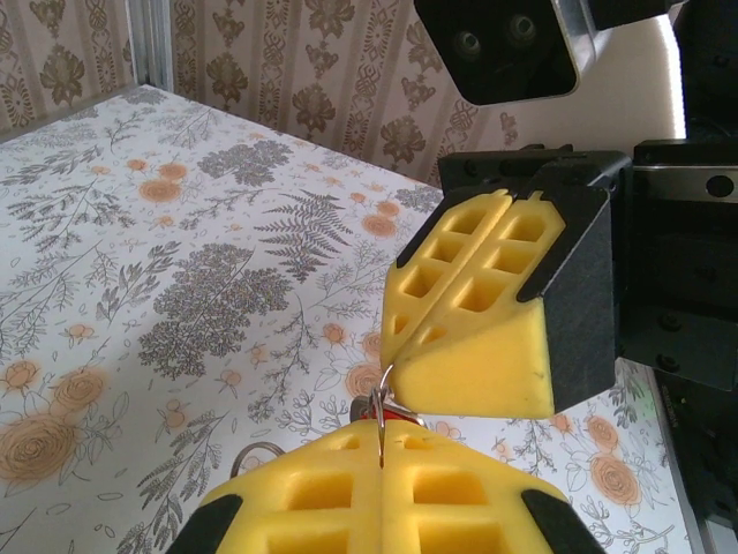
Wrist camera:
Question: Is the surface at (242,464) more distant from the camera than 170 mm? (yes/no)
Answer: yes

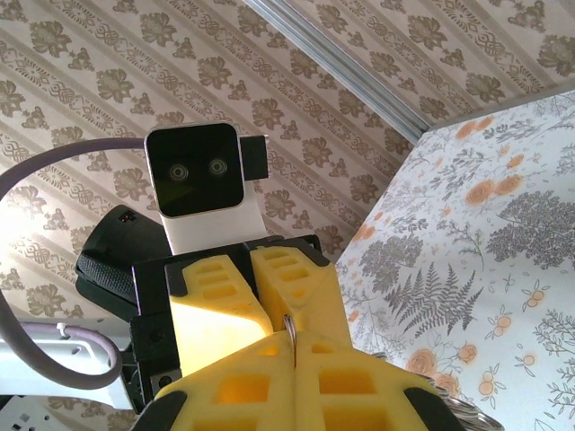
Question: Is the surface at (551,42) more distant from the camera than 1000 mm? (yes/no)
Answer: no

